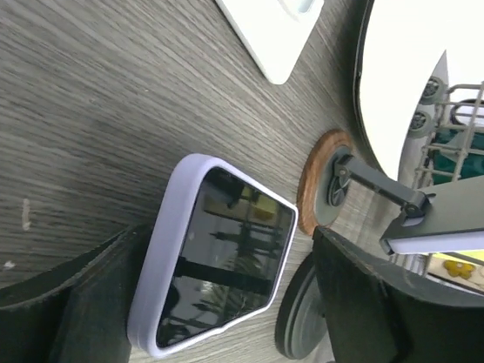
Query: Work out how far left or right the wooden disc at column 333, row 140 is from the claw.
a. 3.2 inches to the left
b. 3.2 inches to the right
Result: b
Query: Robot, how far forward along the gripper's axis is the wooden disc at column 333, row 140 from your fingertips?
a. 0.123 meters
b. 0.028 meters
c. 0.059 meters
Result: a
